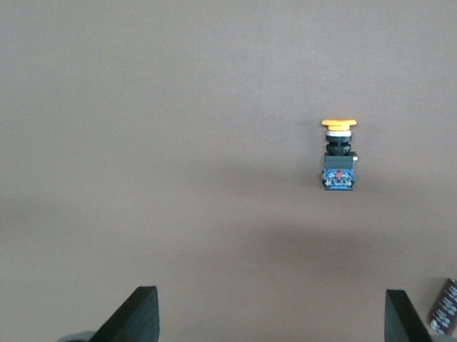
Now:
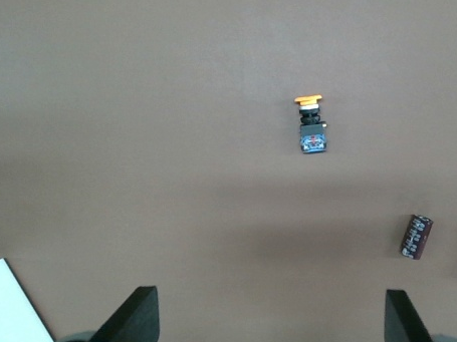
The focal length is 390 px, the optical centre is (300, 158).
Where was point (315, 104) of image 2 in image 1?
[347, 131]
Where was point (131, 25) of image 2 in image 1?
[132, 6]
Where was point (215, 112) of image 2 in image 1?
[222, 125]
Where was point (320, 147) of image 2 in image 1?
[347, 185]
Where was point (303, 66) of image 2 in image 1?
[338, 81]
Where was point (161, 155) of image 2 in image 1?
[150, 169]
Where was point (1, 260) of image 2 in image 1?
out of view
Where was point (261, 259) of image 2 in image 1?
[257, 308]
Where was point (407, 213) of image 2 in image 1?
[442, 275]
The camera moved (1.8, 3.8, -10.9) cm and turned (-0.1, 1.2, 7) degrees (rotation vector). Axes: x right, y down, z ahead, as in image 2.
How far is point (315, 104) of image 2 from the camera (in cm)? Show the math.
Same point in image 1: (347, 131)
Lens distortion: small
Without the rotation = (347, 131) rotated by (0.1, -1.2, -7) degrees = (335, 125)
Disparity in y = 125 − 104 = 21 px
Pixels from centre = 125 − 158 = -33 px
Depth = (focal length × move down − pixels from centre × move ahead) ÷ disparity = (390 × 3.8 − (-33) × (-10.9)) ÷ 21 = (1482 − 359.7) ÷ 21 = 1122.3 ÷ 21 = 53.4 cm
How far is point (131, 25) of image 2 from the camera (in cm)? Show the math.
Same point in image 1: (132, 6)
Lens distortion: small
Without the rotation = (132, 6) rotated by (0.1, -1.2, -7) degrees = (105, 26)
Disparity in x = 105 − 131 = -26 px
Pixels from centre = 105 − 300 = -195 px
Depth = (focal length × move right − pixels from centre × move ahead) ÷ disparity = (390 × 1.8 − (-195) × (-10.9)) ÷ (-26) = (702 − 2125.5) ÷ (-26) = -1423.5 ÷ (-26) = 54.8 cm
